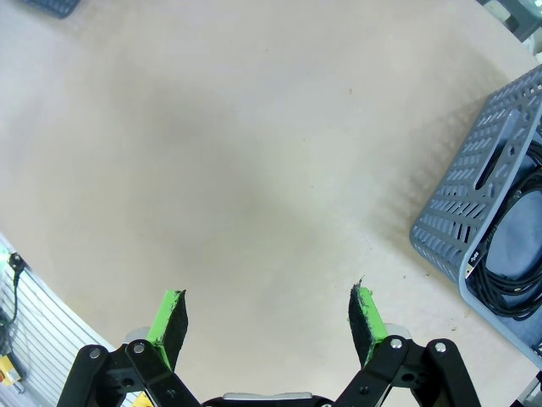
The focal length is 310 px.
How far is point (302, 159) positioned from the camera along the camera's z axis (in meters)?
0.28

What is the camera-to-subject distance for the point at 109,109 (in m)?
0.29

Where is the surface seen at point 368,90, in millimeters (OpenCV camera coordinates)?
(93, -114, 266)

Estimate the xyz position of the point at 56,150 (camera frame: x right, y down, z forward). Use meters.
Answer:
(-0.260, -0.072, 0.303)

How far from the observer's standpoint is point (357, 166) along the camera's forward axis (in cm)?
27.5

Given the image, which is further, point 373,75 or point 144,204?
point 144,204

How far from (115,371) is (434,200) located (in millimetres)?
276

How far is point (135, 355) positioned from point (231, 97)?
24.9 centimetres

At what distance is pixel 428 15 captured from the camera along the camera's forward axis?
0.818 feet

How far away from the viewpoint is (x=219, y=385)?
12.40 inches

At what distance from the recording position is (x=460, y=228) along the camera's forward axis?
18.0 centimetres

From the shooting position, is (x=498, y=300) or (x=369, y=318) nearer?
(x=369, y=318)

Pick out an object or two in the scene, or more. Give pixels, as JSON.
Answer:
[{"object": "basket", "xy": [495, 162]}, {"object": "black cable", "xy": [508, 271]}]

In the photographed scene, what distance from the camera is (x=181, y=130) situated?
28.7cm

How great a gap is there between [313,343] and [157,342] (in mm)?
239

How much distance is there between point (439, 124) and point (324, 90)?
12.0cm

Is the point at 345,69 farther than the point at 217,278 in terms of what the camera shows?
No

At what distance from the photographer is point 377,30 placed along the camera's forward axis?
0.846 feet
